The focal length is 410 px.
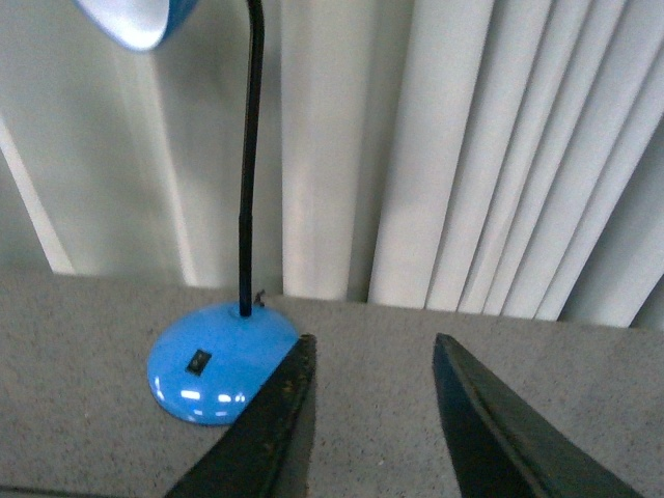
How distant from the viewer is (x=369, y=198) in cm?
42.7

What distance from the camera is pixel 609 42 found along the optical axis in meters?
0.295

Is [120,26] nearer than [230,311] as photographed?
Yes

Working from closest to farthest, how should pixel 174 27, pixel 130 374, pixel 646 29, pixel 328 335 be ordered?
pixel 174 27 → pixel 646 29 → pixel 130 374 → pixel 328 335

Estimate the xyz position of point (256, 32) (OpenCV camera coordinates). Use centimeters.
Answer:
(-5.0, -14.6, 27.1)

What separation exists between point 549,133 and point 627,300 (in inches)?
9.19

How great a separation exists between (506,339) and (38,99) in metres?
0.507

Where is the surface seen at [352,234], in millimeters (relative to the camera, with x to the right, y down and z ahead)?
(21, -20, 446)

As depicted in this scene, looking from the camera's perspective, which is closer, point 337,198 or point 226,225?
point 337,198

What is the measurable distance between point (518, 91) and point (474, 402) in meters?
0.302

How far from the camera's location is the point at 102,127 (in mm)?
412

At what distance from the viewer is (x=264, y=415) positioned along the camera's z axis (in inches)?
2.74

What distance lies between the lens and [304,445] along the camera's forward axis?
8.5 cm

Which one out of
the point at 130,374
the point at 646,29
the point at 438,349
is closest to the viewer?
the point at 438,349

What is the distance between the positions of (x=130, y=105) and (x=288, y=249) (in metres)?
0.212

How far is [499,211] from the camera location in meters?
0.381

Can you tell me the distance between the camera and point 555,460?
62 mm

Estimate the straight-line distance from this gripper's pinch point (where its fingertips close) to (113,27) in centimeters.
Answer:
22.3

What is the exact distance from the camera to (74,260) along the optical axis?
0.472m

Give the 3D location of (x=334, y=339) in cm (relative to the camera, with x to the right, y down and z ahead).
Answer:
(0.2, 8.7, 41.9)

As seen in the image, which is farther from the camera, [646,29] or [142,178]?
[142,178]

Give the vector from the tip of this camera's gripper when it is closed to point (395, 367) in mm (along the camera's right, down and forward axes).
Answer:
(52, 86, 291)

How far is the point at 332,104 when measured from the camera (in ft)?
1.128

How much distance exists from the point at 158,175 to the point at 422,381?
32.2cm

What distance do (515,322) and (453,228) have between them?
141 millimetres

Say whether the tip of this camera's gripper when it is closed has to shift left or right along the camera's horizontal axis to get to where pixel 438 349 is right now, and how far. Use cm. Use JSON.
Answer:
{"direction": "right", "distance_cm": 1.8}

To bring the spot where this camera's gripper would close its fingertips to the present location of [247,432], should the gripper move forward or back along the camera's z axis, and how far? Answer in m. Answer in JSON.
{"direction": "back", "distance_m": 0.034}
